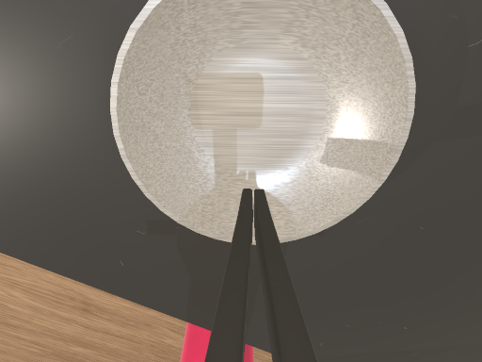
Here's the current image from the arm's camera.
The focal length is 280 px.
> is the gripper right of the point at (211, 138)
yes
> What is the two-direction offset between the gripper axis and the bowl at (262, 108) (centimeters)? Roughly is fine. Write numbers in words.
one centimetre to the right and three centimetres up
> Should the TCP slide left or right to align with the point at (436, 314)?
right
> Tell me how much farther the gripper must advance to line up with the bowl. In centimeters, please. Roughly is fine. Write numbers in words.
five centimetres
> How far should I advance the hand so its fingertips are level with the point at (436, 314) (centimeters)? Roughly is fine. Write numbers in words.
five centimetres
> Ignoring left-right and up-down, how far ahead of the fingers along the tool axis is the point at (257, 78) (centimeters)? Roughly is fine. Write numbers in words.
five centimetres
